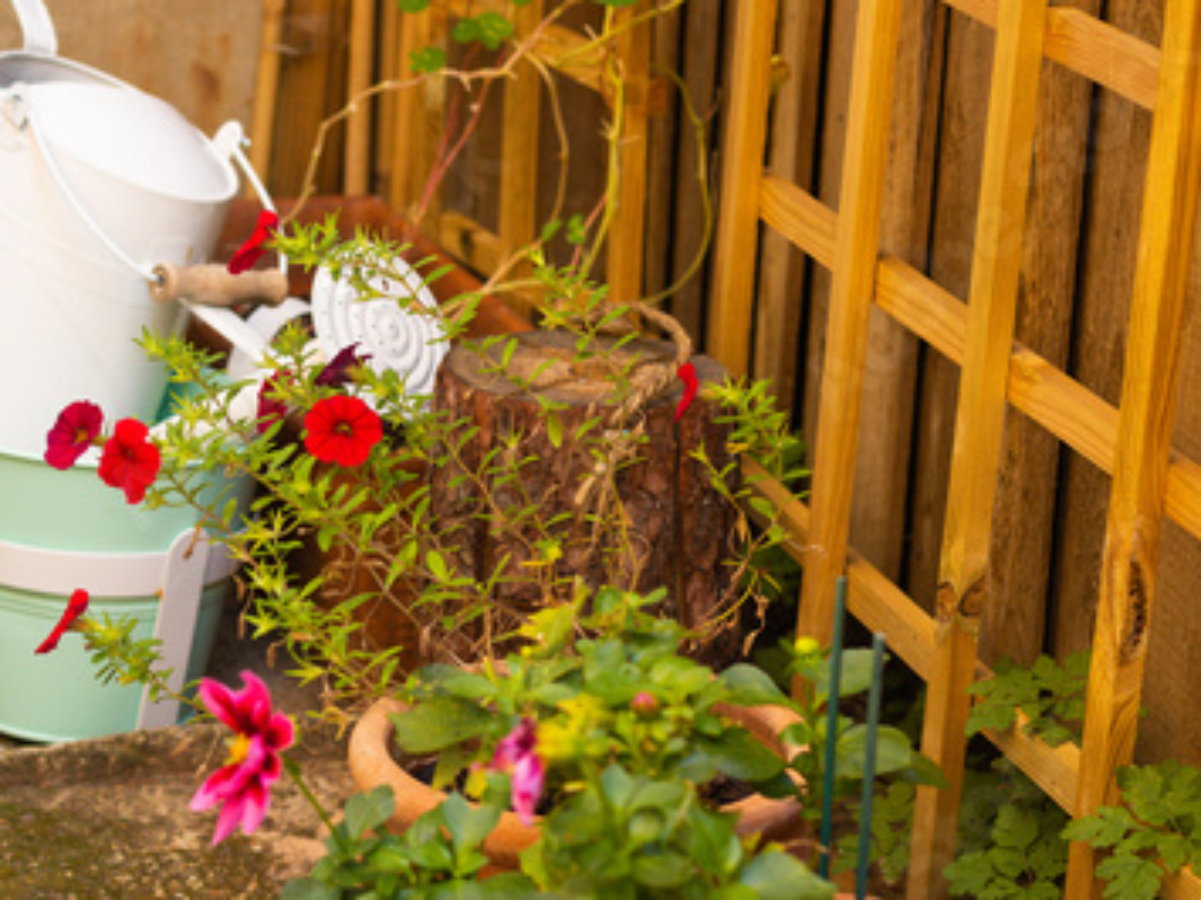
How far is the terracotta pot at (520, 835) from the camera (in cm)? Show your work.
Edges: (356, 789), (798, 801)
Physical span: about 38.5 cm
Span in pixels = sqrt((798 - 356)^2 + (801 - 789)^2) = 442 px
Focal length: about 3690 px
Distance from the camera = focal length * physical span / span in pixels = 3690 * 38.5 / 442 = 321.4 cm
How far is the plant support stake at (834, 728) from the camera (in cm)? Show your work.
Edges: (842, 576), (823, 877)
Physical span: about 23.0 cm
Span in pixels = sqrt((842 - 823)^2 + (877 - 576)^2) = 302 px
Distance from the camera = focal length * physical span / span in pixels = 3690 * 23.0 / 302 = 281.0 cm
